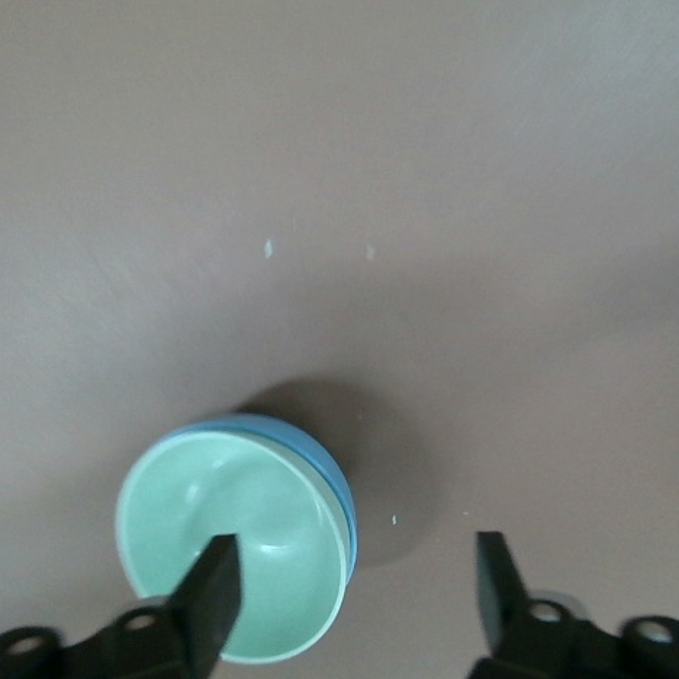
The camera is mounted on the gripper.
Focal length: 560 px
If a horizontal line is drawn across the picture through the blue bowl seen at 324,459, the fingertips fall below it.
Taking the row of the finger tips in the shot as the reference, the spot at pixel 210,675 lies below it.
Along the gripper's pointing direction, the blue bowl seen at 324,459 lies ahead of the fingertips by 5.4 inches.
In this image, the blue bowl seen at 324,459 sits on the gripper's left.
